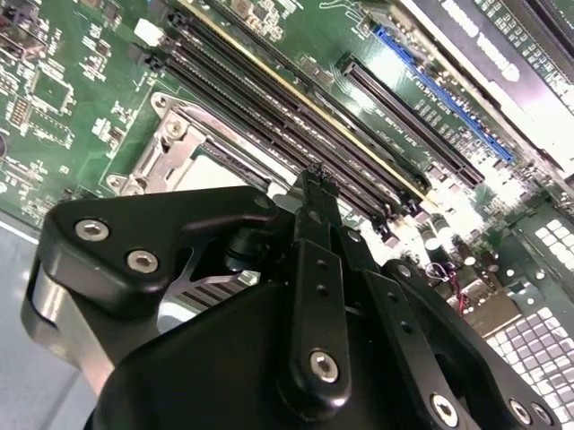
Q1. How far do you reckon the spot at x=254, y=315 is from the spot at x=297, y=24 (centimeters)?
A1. roughly 12.7 centimeters

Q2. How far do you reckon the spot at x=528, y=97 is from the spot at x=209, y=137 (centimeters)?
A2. roughly 13.0 centimeters

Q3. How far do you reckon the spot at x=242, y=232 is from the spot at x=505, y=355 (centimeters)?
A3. roughly 16.6 centimeters

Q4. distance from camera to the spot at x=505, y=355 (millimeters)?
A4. Approximately 185 millimeters.

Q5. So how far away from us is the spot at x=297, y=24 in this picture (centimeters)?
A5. 15.0 centimeters.

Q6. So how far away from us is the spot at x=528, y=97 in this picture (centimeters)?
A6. Roughly 9.5 centimeters.

